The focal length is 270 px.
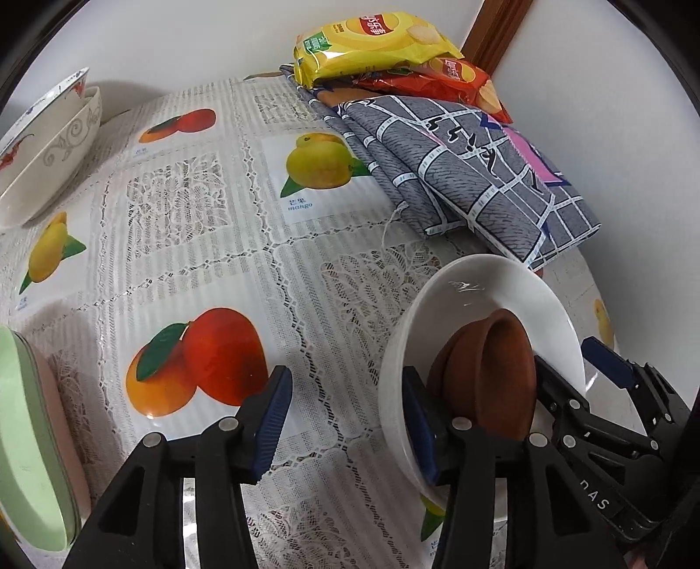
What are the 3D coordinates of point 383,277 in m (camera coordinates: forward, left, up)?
(0.161, -0.023, 0.017)

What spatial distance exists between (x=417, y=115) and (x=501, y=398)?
0.22 meters

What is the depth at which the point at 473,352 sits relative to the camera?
0.296 ft

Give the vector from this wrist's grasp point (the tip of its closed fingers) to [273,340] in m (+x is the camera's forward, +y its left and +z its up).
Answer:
(0.005, 0.037, 0.016)

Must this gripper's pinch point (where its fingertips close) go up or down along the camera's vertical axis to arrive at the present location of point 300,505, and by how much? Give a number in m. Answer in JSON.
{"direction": "down", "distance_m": 0.066}

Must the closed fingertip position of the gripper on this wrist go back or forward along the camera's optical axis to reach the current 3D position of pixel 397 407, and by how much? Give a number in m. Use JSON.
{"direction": "back", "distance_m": 0.051}

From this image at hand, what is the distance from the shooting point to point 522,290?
120 millimetres

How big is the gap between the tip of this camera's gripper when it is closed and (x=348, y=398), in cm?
1.4

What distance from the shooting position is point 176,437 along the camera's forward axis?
10.6 centimetres

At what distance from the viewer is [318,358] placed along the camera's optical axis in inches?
5.38

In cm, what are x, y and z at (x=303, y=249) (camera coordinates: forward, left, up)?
(15.9, 2.5, 3.3)

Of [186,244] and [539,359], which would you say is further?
[186,244]

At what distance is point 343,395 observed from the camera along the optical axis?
5.25 inches

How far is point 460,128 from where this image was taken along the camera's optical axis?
0.618 ft

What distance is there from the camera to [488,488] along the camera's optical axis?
4.7cm

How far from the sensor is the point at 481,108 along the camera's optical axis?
9.02 inches

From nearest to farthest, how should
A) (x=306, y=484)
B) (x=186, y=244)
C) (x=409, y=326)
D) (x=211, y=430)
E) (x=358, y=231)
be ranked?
(x=211, y=430)
(x=409, y=326)
(x=306, y=484)
(x=186, y=244)
(x=358, y=231)

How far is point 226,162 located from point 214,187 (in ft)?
0.10

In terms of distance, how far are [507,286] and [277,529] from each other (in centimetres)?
17.3

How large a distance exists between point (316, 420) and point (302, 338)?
4.3cm

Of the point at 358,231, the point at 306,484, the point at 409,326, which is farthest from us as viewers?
the point at 358,231

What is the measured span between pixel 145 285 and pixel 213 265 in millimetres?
46

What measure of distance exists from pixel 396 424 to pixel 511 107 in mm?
556

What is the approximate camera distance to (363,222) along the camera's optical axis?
0.579 feet

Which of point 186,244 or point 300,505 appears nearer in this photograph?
point 300,505

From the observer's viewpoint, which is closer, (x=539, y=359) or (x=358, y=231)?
(x=539, y=359)

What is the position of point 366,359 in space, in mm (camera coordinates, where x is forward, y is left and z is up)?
(142, -11, -29)
